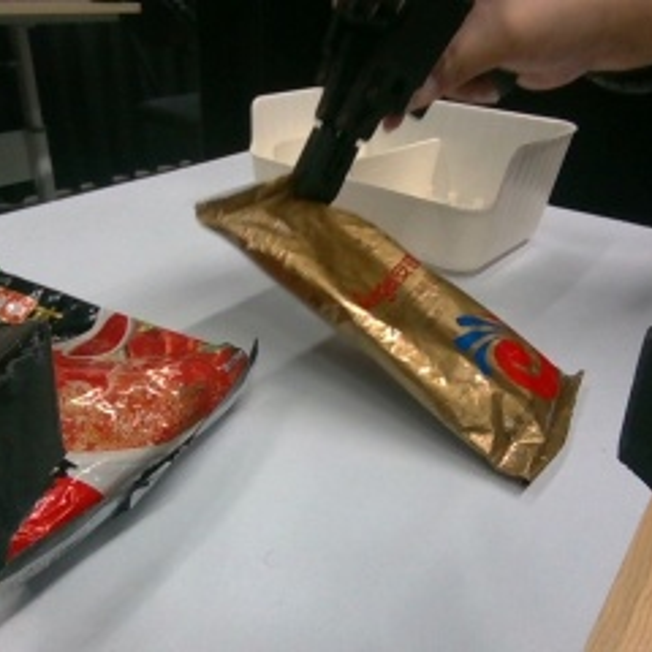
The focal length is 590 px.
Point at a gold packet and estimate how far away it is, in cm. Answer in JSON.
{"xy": [460, 359], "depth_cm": 27.2}
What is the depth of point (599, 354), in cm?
34.0
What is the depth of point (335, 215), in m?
0.319
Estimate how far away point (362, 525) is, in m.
0.228
